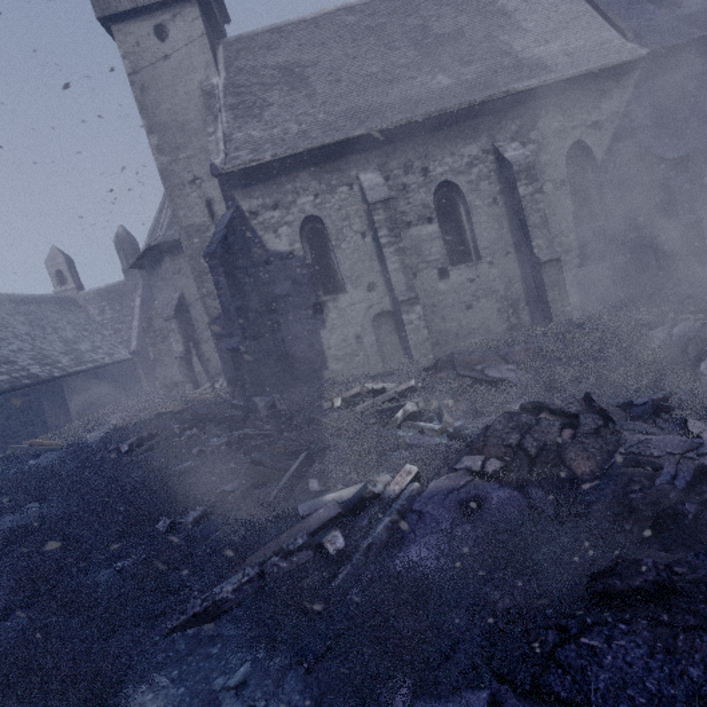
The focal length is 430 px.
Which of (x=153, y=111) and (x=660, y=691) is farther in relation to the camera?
(x=153, y=111)

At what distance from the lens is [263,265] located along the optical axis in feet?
44.8

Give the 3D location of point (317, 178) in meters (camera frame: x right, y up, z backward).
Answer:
(-1.10, 5.37, -13.40)

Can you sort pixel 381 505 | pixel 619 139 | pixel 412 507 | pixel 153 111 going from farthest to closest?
pixel 153 111
pixel 619 139
pixel 381 505
pixel 412 507

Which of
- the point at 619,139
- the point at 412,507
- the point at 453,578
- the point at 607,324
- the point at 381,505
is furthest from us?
the point at 619,139

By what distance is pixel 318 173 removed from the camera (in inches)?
527

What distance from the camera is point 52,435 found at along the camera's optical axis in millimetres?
18953

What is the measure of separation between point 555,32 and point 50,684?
1906cm

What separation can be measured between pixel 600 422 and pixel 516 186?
10.2m

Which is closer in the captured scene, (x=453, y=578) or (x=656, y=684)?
(x=656, y=684)

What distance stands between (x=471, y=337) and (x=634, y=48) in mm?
9825

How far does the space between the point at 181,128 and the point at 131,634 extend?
16187mm

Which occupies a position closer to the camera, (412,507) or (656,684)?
(656,684)

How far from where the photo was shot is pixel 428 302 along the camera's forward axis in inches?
547

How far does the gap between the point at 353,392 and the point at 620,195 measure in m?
11.2

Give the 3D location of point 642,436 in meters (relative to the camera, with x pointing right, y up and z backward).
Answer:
(2.82, -0.81, -4.10)

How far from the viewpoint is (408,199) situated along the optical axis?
44.4ft

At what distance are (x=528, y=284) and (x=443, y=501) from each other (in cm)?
1129

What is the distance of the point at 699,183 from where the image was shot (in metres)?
14.2

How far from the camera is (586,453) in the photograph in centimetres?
414

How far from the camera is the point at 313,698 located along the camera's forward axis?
2.83 m

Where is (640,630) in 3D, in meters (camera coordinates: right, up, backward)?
(1.55, -1.49, -2.23)

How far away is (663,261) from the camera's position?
13.5 m
